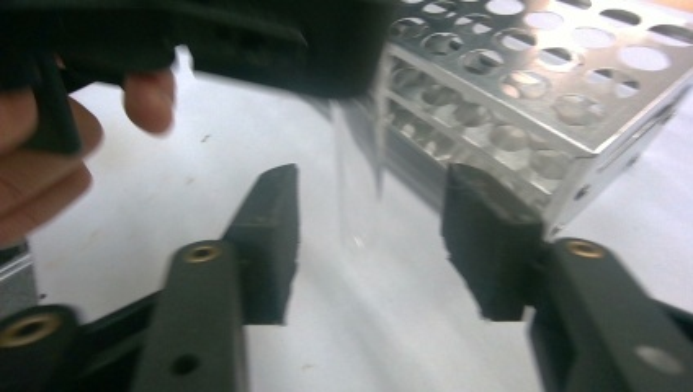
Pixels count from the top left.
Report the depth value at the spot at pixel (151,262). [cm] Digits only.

20.4

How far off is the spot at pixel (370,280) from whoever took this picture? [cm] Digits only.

18.2

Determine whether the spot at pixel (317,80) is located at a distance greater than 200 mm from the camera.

No.

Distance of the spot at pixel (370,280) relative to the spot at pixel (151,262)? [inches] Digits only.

5.0

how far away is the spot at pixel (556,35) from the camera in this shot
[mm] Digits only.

165

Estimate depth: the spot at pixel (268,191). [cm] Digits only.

9.0

